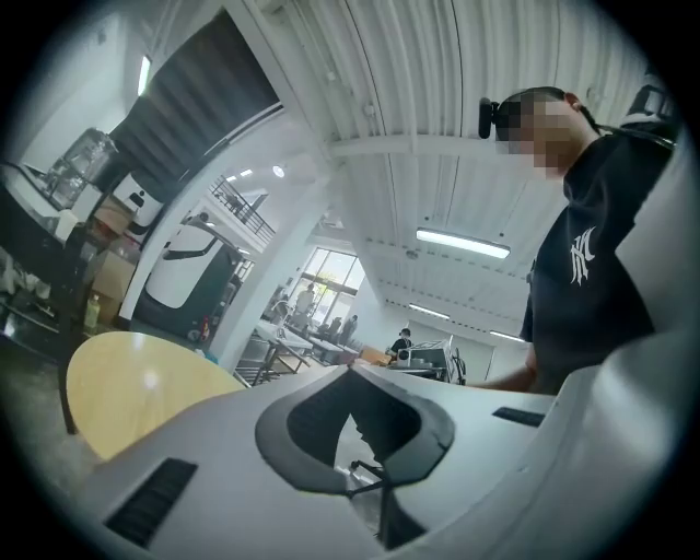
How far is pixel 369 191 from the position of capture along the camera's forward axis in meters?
2.108

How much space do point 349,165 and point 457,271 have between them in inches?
97.42

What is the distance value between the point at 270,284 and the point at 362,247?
2.076 metres

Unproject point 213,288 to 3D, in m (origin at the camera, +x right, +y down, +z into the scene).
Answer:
(-1.320, 0.058, 1.338)

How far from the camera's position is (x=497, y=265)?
6.942 ft

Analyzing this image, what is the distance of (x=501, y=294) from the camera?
8.785ft

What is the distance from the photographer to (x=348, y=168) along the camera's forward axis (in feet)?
6.196

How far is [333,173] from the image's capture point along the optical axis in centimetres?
175.0

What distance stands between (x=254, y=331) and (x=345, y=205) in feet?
6.321

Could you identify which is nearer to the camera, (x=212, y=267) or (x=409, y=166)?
(x=212, y=267)

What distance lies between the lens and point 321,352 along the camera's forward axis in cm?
256.2

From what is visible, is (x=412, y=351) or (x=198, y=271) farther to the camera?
(x=198, y=271)

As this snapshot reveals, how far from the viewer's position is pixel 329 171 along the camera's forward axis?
66.79 inches

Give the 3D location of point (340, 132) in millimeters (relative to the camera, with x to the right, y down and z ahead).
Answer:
(-110, -1633, 1452)

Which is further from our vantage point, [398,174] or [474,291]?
[474,291]

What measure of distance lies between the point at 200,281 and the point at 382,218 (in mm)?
2449

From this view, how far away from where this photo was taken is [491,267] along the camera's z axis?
7.273ft
